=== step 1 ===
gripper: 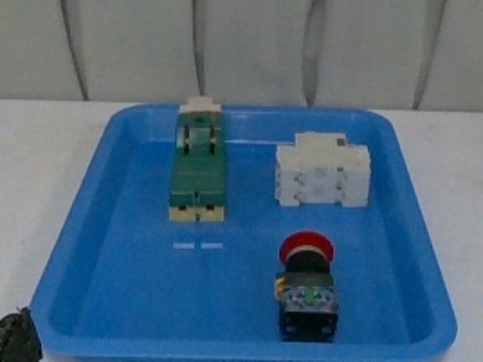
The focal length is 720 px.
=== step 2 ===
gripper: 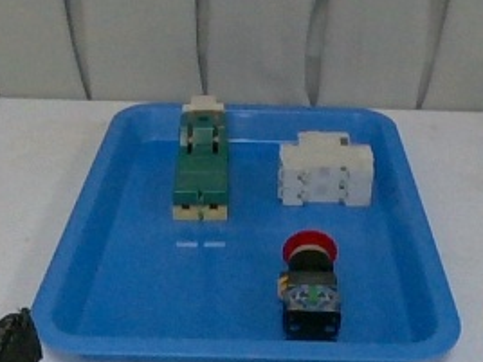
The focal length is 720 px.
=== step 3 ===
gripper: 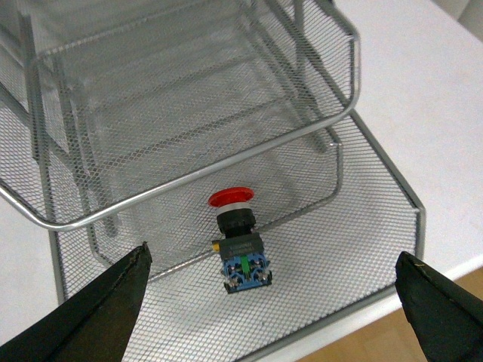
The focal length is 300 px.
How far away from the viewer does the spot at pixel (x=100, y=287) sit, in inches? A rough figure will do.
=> 3 in
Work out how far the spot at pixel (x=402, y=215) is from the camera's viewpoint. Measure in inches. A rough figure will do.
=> 9 in
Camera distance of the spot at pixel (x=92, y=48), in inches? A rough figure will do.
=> 12 in
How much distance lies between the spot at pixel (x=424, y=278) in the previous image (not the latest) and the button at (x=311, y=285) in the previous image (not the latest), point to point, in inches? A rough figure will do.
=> 3 in
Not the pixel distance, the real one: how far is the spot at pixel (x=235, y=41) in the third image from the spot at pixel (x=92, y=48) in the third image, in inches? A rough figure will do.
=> 7 in
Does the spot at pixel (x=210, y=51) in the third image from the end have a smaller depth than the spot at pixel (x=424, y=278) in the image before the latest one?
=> no
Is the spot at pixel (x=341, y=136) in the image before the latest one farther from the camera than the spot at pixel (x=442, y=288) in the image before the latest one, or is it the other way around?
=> the spot at pixel (x=341, y=136) in the image before the latest one
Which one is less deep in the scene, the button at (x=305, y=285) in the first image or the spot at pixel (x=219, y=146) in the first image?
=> the button at (x=305, y=285) in the first image
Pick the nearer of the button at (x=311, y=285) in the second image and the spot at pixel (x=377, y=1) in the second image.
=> the button at (x=311, y=285) in the second image
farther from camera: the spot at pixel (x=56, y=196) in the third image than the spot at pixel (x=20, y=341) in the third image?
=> yes
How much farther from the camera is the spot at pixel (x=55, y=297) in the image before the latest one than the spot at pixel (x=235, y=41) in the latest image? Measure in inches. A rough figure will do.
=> 3 in
